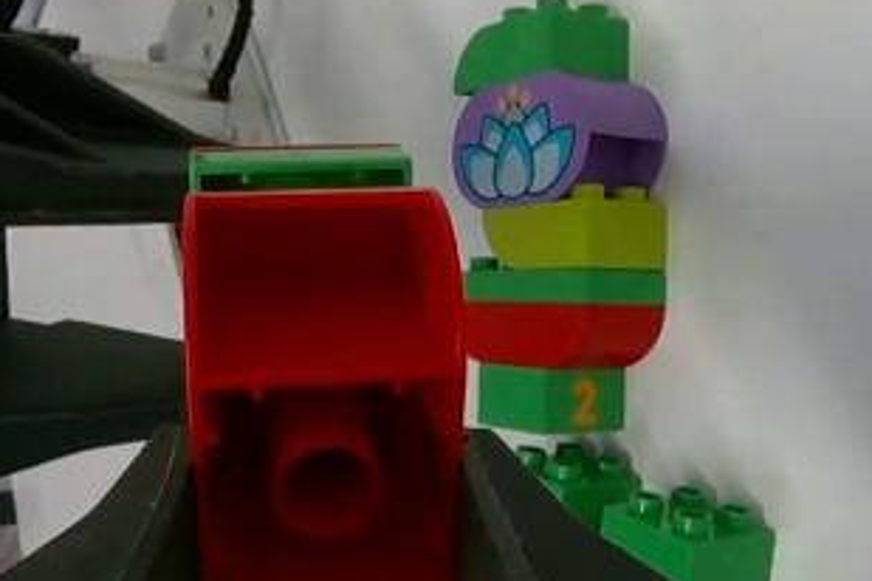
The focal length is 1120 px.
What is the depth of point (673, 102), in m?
0.321
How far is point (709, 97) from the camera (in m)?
0.308
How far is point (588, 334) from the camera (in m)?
0.311
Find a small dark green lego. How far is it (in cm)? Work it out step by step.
Position in the image: (712, 545)
Endpoints: (636, 494), (769, 580)
Span in the image = √((769 - 636)² + (580 - 494)²) = 158 px
Physical span ≈ 3.9 cm
Depth = focal length · physical span / span in the image = 1120 · 3.9 / 158 = 27.6 cm
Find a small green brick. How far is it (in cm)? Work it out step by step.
Position in the image: (537, 38)
Endpoints: (466, 49), (629, 34)
Span in the image = √((629 - 466)² + (49 - 34)²) = 164 px
Physical span ≈ 5.0 cm
Depth = focal length · physical span / span in the image = 1120 · 5.0 / 164 = 34.1 cm
